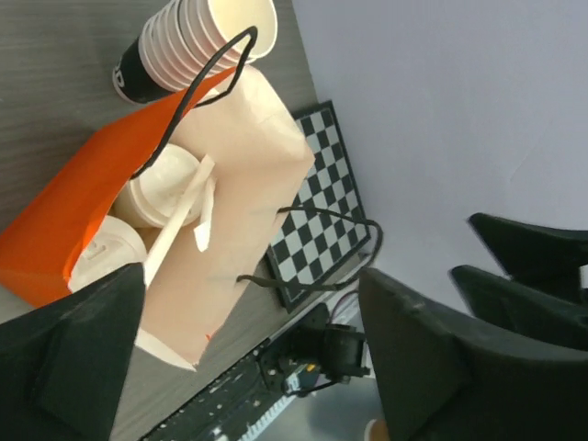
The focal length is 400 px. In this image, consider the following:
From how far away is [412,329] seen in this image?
0.11 meters

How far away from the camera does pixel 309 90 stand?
2.672ft

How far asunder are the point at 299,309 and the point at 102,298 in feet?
2.12

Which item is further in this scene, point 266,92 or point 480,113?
point 480,113

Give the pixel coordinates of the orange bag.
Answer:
[65,220]

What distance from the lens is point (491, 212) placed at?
75.7 centimetres

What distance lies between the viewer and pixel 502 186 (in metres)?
0.73

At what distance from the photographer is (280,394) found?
680 millimetres

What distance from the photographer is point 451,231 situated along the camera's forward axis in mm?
804

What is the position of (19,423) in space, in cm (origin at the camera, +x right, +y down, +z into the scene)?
(-5.2, 3.9, 7.0)

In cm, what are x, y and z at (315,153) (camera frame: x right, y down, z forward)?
(4.0, -12.9, 78.0)

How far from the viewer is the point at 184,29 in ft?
1.21

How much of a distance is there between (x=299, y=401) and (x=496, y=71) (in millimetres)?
654

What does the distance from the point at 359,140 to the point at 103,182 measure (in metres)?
0.66

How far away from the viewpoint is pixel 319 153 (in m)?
0.79

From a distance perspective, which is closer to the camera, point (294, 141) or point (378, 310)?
point (378, 310)

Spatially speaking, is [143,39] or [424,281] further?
[424,281]

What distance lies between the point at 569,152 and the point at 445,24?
0.29 m
